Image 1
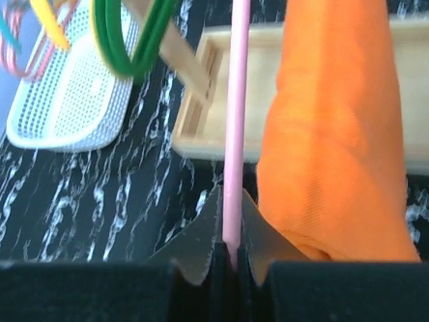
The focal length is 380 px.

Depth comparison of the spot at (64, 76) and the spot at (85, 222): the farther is the spot at (64, 76).
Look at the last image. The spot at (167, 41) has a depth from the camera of 54.7 centimeters.
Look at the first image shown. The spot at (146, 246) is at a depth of 64.0 centimeters.
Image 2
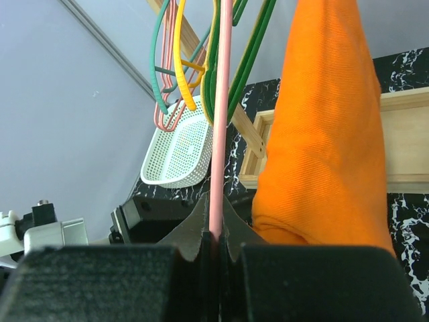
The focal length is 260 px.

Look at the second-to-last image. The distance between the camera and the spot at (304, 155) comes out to 17.3 centimeters.
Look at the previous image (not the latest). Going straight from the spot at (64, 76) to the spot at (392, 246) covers 85.5 centimeters.
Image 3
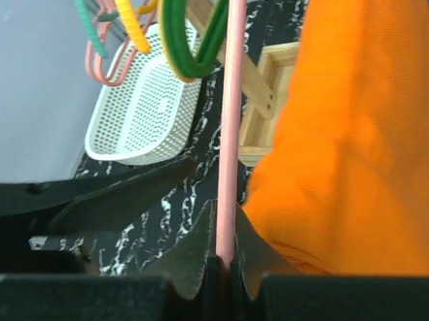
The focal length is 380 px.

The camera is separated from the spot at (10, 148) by 90.5 centimeters.
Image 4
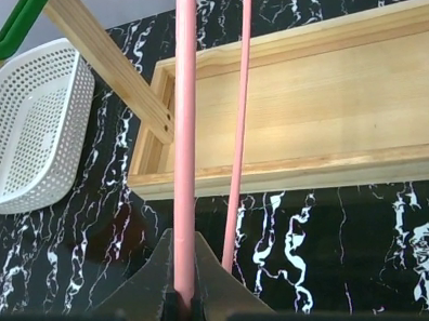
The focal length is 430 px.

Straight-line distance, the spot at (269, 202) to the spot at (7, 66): 63.4 centimeters.
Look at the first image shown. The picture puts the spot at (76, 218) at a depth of 71.7 centimeters.
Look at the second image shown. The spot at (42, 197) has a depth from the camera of 81.5 centimeters.
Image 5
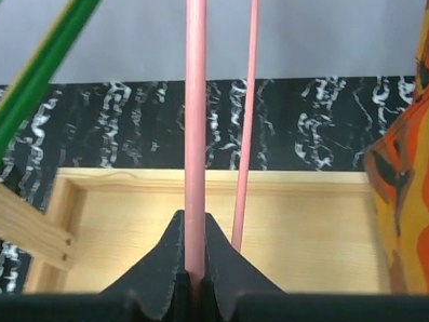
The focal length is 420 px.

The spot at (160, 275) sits 8.8 centimeters from the camera.
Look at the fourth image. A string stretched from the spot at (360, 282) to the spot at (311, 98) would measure 26.3 centimeters.
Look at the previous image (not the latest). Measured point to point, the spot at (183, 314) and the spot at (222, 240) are 47.0 centimeters apart.
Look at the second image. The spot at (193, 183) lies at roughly 81.9 centimeters from the camera.
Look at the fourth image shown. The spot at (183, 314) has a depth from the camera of 8.8 centimeters.
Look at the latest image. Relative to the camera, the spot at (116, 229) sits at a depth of 60.8 centimeters.
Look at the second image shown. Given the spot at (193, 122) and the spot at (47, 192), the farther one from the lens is the spot at (193, 122).
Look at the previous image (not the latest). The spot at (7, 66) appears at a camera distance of 85.9 centimeters.
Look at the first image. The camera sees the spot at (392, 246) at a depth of 17.6 centimeters.
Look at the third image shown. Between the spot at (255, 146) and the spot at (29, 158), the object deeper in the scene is the spot at (29, 158).
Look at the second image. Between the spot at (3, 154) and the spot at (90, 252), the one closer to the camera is the spot at (90, 252).
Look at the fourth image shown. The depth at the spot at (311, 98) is 60.6 centimeters.
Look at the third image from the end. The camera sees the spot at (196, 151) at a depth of 77.4 centimeters.
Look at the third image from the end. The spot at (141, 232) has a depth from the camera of 75.3 centimeters.
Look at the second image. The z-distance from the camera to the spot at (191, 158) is 91.3 centimeters.
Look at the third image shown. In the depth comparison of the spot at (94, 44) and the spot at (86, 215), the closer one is the spot at (86, 215).
